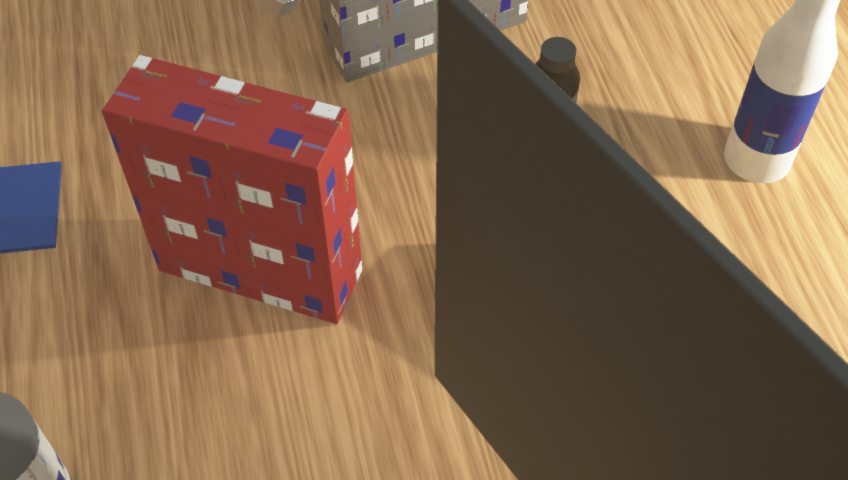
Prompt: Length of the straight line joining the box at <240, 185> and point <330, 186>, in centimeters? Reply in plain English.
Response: Around 6.5cm, point to point.

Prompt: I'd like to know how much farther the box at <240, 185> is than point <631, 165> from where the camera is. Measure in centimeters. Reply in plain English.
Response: Roughly 34.8cm.

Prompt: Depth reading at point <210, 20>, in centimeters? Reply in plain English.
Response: The depth is 111.3cm.

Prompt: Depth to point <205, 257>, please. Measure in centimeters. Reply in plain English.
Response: 89.6cm, roughly.

